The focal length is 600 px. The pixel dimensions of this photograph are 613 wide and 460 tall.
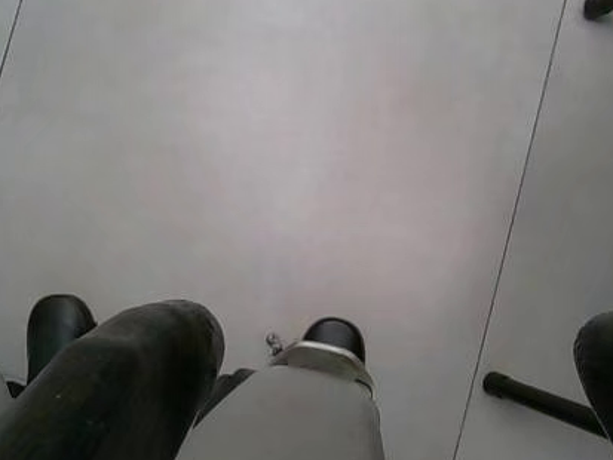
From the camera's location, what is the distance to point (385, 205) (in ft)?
2.06

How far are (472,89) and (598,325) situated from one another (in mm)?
574

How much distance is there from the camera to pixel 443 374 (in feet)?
2.01

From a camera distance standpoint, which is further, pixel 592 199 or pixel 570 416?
pixel 592 199

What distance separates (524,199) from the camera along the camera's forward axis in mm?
619

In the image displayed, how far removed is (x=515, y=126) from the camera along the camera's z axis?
0.62m

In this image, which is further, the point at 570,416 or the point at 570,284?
the point at 570,284

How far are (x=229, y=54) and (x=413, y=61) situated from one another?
0.639ft

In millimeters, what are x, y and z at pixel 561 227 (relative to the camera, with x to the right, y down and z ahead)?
(269, -3, 615)

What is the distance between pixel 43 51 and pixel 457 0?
444 mm

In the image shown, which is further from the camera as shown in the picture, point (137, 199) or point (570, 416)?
point (137, 199)

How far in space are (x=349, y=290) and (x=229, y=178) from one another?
6.78 inches

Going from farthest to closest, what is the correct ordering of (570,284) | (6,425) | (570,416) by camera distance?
1. (570,284)
2. (570,416)
3. (6,425)

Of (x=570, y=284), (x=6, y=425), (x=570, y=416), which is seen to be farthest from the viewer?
(x=570, y=284)

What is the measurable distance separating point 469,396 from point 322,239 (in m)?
0.23

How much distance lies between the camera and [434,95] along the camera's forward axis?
63.2 centimetres

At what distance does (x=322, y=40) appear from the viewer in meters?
0.64

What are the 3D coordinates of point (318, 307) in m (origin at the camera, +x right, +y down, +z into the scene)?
(0.013, 0.082, 0.624)

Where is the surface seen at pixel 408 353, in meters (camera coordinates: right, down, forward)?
(0.107, 0.130, 0.617)

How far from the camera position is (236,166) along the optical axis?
64.2 cm

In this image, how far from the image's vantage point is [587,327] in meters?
0.10

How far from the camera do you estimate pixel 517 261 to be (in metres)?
0.61

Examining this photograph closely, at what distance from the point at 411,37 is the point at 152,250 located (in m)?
0.35
